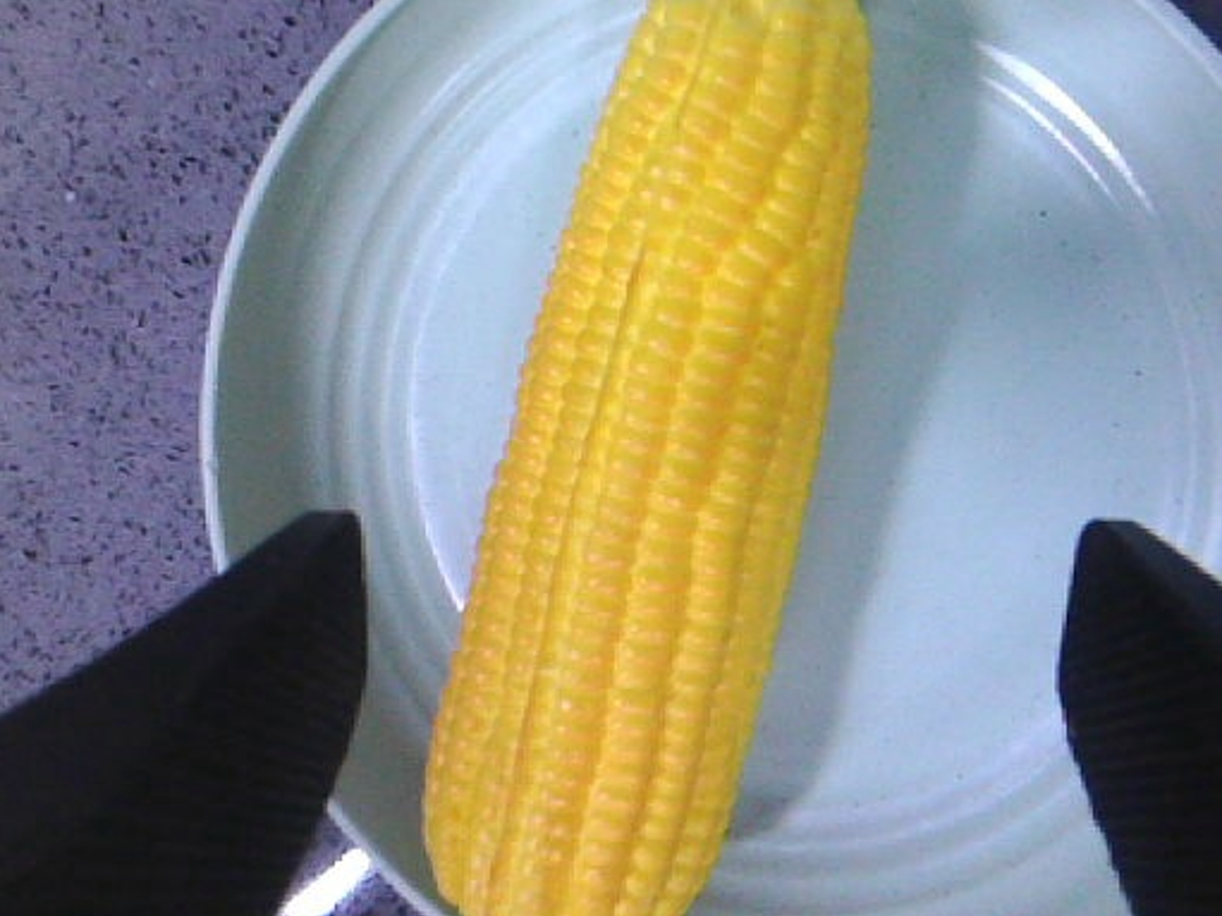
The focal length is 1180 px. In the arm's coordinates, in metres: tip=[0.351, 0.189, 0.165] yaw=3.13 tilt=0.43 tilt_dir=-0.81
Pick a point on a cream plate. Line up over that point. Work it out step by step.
Cream plate: pixel (1103, 321)
Going straight down, the gripper lands at: (866, 454)
Gap right in the image ≈ 0.038 m
Gap up in the image ≈ 0.024 m
Image right, in the arm's axes = (cos(yaw), sin(yaw)) = (cos(3.13), sin(3.13)) = (-1.000, 0.012)
Image up, in the arm's axes = (-sin(yaw), cos(yaw)) = (-0.012, -1.000)
Move = gap right × image right + gap up × image up = 0.038 × (-1.000, 0.012) + 0.024 × (-0.012, -1.000) = (-0.038, -0.024) m
New position = tip + move = (0.351, 0.189) + (-0.038, -0.024) = (0.313, 0.165) m
Distance to move = √((-0.038)² + (-0.024)²) = 0.045 m
Lined up already (within 0.02 m)? 0.045 ≥ 0.02, so no
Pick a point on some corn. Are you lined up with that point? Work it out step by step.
Corn: pixel (658, 465)
Going straight down, the gripper lands at: (866, 454)
Gap right in the image ≈ -0.022 m
Gap up in the image ≈ 0.005 m
Image right, in the arm's axes = (cos(yaw), sin(yaw)) = (cos(3.13), sin(3.13)) = (-1.000, 0.012)
Image up, in the arm's axes = (-sin(yaw), cos(yaw)) = (-0.012, -1.000)
Move = gap right × image right + gap up × image up = -0.022 × (-1.000, 0.012) + 0.005 × (-0.012, -1.000) = (0.022, -0.005) m
New position = tip + move = (0.351, 0.189) + (0.022, -0.005) = (0.373, 0.184) m
Distance to move = √(0.022² + (-0.005)²) = 0.023 m
Lined up (within 0.02 m)? 0.023 ≥ 0.02, so no
